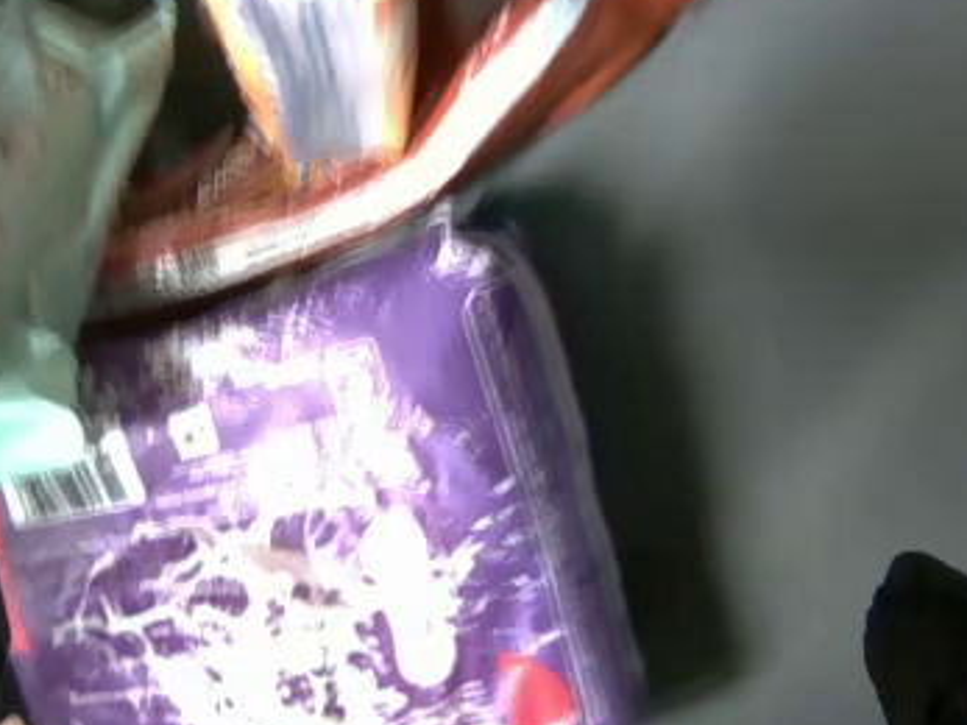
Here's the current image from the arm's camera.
Distance from the claw tips to the purple packet located at (310, 578) is estimated at 73 mm.
